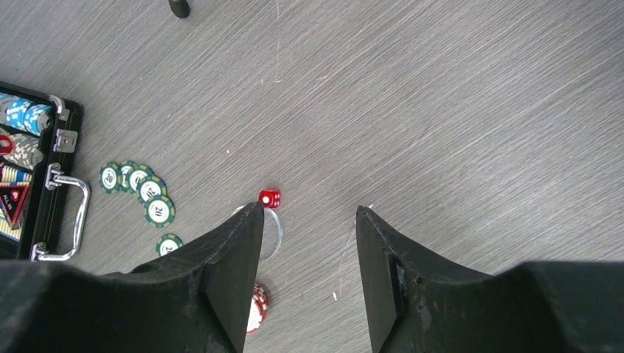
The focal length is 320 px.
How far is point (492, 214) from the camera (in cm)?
28.6
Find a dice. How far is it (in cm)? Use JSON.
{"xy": [269, 195], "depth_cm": 32.8}
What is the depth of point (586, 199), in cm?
26.7
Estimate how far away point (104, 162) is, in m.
0.407
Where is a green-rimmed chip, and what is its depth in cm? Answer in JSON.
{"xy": [159, 207], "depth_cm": 37.7}
